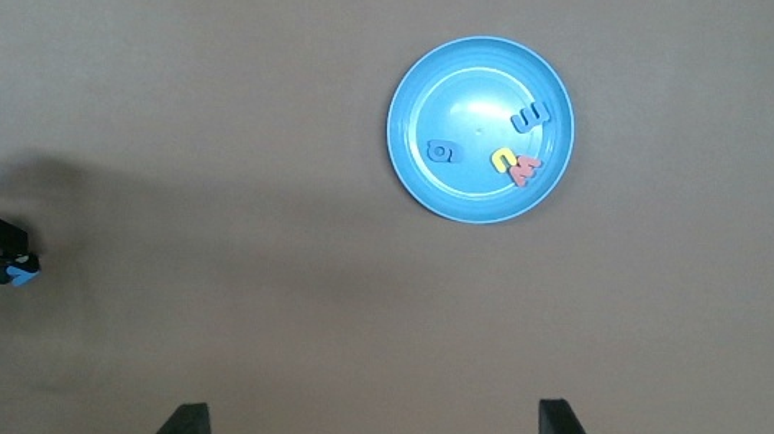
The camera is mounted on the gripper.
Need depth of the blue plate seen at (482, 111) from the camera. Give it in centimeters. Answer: 60.5cm
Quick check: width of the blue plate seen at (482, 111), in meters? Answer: 0.197m
